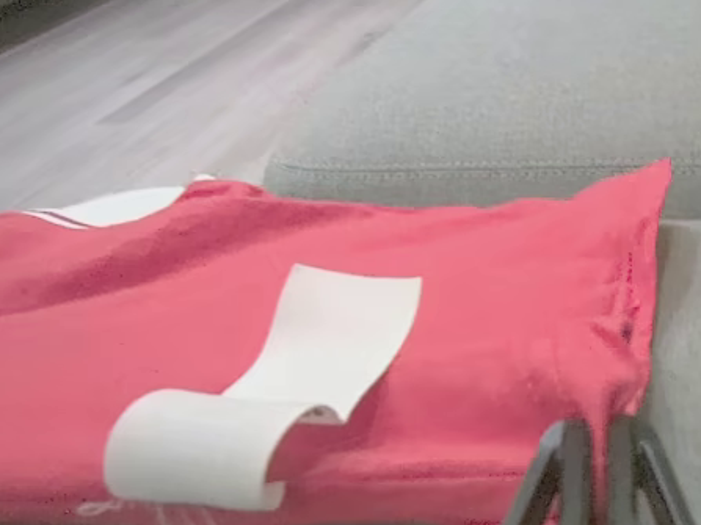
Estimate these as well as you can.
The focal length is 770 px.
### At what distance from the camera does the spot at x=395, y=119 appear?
23.0 in.

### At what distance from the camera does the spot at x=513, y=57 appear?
23.7 in.

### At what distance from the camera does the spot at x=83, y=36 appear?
105.7 in.

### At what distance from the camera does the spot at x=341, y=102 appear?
24.9 in.

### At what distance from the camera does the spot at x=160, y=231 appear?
11.7 in.

